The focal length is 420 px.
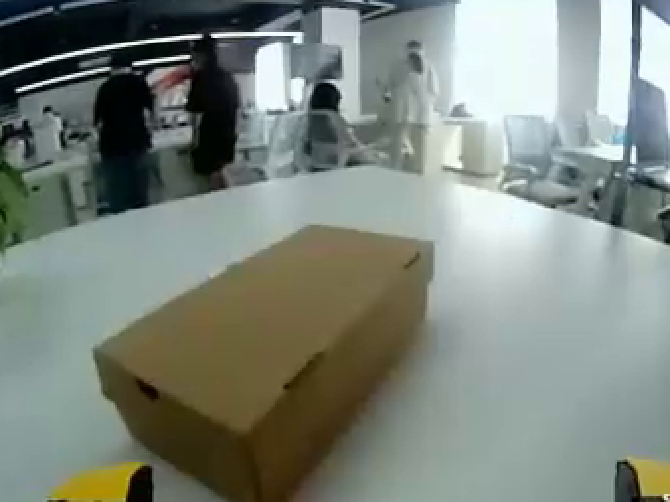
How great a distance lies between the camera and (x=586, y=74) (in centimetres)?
389.2

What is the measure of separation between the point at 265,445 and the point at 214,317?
11.9cm

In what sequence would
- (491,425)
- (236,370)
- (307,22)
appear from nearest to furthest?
(236,370)
(491,425)
(307,22)

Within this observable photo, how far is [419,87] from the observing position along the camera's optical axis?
3.614m

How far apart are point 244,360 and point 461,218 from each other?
656 millimetres

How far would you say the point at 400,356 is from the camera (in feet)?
1.284

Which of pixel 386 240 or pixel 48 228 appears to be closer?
pixel 386 240

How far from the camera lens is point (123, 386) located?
25.1 cm

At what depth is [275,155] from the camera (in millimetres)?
2750

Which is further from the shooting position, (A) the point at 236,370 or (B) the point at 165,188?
(B) the point at 165,188

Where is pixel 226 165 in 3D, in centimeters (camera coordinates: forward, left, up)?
(277.9, 75.4, 59.5)

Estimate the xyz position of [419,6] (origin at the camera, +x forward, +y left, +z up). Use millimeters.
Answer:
(5434, -1158, 3705)

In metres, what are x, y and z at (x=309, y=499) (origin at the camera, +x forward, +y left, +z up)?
(0.245, 0.021, -0.165)

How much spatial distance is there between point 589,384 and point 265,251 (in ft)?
1.129

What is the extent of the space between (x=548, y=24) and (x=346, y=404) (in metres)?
5.430

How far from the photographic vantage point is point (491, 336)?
1.357ft

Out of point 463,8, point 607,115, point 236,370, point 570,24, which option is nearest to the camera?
point 236,370

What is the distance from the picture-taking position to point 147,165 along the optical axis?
8.630 ft

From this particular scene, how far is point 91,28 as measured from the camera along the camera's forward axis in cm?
461.0

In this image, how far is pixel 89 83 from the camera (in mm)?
5197

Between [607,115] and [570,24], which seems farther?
[570,24]

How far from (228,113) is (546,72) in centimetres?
377.6

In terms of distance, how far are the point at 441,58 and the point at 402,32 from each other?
0.887 meters
